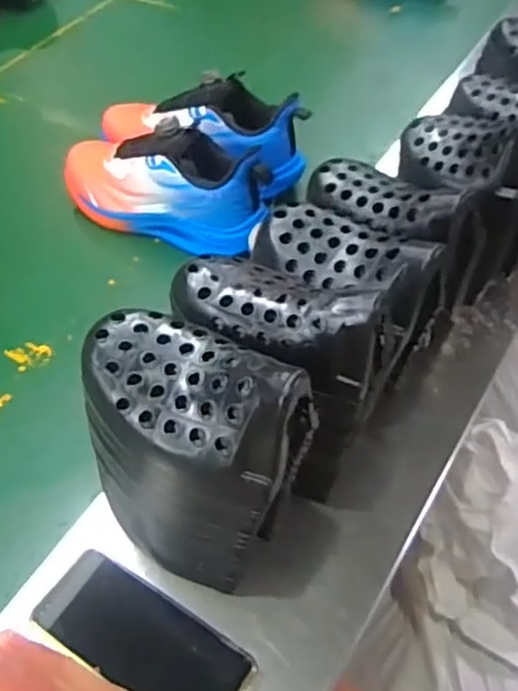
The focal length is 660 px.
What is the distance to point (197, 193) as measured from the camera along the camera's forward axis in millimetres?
729

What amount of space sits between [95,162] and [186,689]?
24.07 inches

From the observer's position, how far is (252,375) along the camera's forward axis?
36.0 cm

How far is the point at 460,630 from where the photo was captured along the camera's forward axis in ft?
2.57

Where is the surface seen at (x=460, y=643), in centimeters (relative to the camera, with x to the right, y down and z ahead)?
(24.2, 36.1, 78.4)

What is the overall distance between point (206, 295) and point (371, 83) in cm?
81.4

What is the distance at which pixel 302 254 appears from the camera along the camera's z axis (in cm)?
53.8

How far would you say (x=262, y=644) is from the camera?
46.2cm

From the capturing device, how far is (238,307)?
16.62 inches

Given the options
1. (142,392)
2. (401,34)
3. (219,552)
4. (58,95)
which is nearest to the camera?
(142,392)

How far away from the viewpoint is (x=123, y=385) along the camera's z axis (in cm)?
38.1

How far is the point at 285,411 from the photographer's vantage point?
0.35 metres

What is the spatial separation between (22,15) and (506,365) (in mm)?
1093

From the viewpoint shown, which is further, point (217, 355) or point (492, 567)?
point (492, 567)

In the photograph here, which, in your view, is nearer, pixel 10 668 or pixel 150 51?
pixel 10 668

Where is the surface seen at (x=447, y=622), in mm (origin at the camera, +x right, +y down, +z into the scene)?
(228, 337, 788)

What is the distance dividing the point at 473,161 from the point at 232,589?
16.94 inches

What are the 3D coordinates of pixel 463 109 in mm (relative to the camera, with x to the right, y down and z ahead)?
(197, -226, 693)

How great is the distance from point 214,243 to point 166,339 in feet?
1.25

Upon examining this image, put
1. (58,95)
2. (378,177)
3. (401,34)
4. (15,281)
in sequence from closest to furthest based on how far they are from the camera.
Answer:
1. (378,177)
2. (15,281)
3. (58,95)
4. (401,34)

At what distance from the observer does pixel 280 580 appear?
0.49m

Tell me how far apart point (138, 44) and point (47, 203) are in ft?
1.50

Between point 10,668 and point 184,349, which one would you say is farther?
point 184,349
